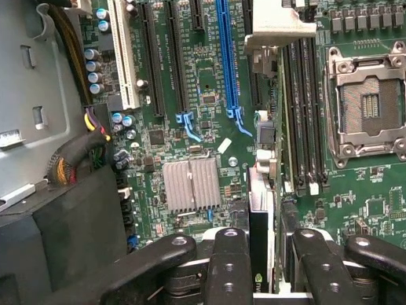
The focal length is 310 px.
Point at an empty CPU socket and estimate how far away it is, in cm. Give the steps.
Location: (371, 104)
Opposite edges: (366, 56), (374, 154)
Size in the image = sqrt((374 - 366)^2 + (154 - 56)^2) = 98 px
Actual size: about 8.3 cm
Distance from the camera = focal length * actual size / size in the image = 310 * 8.3 / 98 = 26.3 cm
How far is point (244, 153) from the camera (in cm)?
26.5
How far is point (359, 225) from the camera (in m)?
0.274
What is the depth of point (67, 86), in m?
0.234
